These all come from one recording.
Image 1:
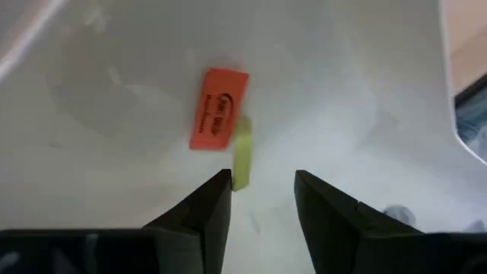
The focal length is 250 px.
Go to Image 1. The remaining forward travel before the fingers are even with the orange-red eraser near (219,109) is 2.8 centimetres.
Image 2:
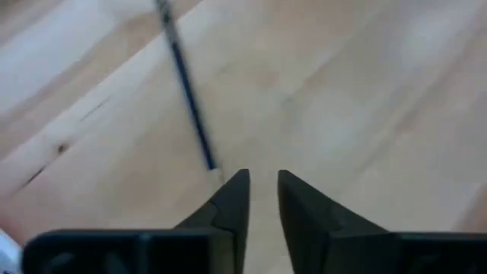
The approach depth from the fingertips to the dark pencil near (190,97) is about 5.9 centimetres.
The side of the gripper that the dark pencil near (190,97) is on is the left.
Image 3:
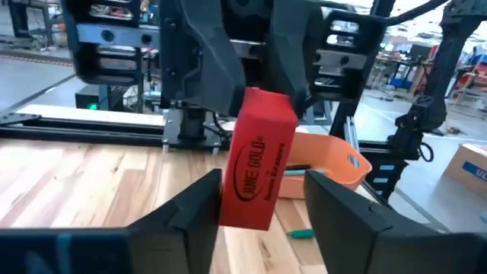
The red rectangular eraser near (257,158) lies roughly 2.4 centimetres from the fingertips.
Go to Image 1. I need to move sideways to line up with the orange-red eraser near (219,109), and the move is 2.3 centimetres to the left.
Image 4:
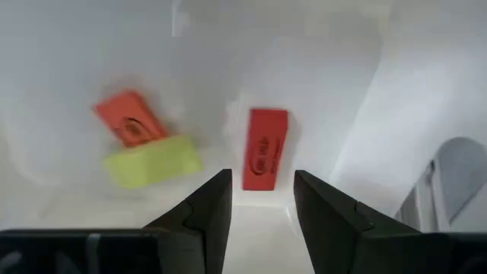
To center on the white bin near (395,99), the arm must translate right.
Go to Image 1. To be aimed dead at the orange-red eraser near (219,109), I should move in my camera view up.
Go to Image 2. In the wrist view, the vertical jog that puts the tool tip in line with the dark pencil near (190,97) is 2.7 centimetres up.
